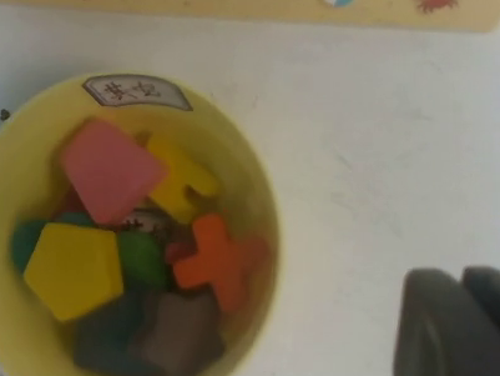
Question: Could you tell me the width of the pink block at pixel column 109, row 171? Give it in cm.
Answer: 3.7 centimetres

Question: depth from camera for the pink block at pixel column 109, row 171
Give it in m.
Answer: 0.286 metres

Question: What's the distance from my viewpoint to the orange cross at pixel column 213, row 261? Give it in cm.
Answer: 27.0 centimetres

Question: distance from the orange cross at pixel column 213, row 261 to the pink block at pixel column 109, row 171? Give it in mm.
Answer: 53 millimetres

